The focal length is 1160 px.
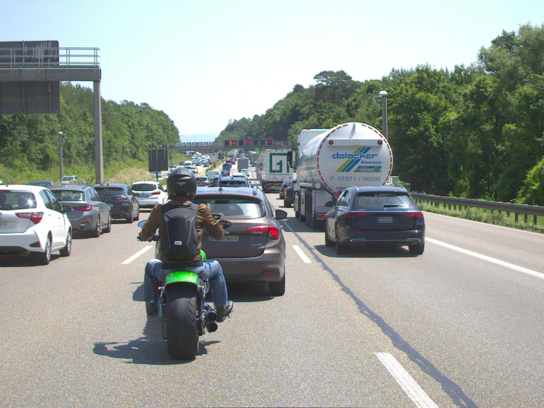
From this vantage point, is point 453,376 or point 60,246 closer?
point 453,376

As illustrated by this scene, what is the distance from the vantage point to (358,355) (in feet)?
33.9

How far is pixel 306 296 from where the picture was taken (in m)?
16.0

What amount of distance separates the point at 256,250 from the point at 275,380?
583 centimetres

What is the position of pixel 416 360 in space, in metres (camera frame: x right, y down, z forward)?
(1.27, 1.36, 10.26)

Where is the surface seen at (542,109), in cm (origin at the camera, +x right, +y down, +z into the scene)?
(1788, -620, 7692)

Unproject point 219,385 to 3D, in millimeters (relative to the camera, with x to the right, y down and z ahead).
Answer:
(-402, 1374, 8902)

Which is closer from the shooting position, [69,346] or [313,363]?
[313,363]

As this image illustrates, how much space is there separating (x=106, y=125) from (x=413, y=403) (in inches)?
2223

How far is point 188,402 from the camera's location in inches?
321

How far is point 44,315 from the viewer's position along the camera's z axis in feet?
44.2

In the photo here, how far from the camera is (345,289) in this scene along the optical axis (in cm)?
1696

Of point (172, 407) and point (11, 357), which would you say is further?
point (11, 357)

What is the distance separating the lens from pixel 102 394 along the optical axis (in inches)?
331

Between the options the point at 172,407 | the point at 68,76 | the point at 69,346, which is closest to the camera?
the point at 172,407

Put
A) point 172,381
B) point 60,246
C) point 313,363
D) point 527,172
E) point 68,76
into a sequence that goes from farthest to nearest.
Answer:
point 527,172 → point 68,76 → point 60,246 → point 313,363 → point 172,381

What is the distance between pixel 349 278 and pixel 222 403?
10879mm

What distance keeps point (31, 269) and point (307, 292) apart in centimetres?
612

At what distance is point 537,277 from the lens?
19.1m

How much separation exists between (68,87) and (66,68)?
5.24 ft

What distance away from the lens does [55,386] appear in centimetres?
886

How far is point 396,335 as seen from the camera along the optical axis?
1168cm

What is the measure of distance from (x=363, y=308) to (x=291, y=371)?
5.05 metres
